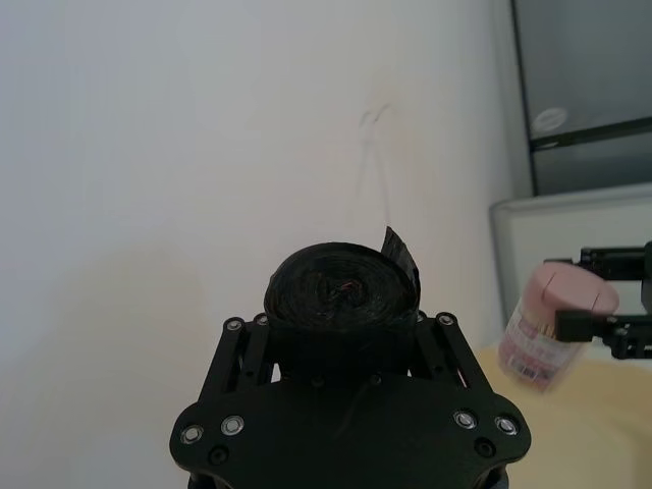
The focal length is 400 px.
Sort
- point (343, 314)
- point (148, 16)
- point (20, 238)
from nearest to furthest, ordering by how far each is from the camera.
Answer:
point (343, 314) → point (20, 238) → point (148, 16)

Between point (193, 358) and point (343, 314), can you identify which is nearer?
point (343, 314)

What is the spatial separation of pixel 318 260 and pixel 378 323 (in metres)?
0.03

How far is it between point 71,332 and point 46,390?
0.03 metres

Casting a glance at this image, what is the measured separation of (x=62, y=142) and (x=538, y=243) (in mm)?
850

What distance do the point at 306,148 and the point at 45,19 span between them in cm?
20.8

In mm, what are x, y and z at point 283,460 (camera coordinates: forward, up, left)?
(93, -50, 10)

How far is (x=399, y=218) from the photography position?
0.51 metres

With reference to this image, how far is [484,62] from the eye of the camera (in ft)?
2.59

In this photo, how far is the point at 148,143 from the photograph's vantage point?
0.794ft

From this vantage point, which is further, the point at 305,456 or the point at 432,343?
the point at 432,343

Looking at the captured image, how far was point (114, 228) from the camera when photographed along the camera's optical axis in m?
0.22

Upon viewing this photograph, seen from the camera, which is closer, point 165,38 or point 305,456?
point 305,456

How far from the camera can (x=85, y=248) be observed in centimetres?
20.8

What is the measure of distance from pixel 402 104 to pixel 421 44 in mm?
116

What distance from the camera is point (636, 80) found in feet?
2.75

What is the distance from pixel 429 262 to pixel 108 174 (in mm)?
445

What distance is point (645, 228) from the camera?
0.75 m

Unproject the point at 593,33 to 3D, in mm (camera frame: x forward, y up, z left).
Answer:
(838, 450, -567)

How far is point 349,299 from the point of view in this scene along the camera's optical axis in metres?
0.14

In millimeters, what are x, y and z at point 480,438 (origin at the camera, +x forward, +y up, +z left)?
(99, -48, -39)

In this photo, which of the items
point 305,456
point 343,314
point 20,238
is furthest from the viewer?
point 20,238

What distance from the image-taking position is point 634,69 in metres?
0.83
